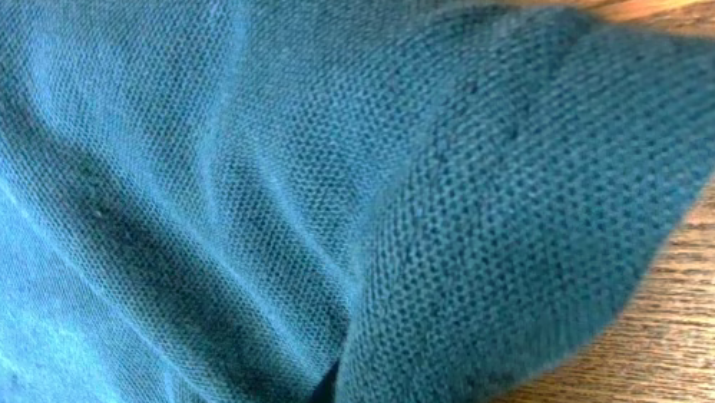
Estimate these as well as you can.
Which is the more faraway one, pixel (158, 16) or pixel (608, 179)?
pixel (158, 16)
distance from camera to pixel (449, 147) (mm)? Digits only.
66
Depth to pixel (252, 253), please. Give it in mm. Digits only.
96
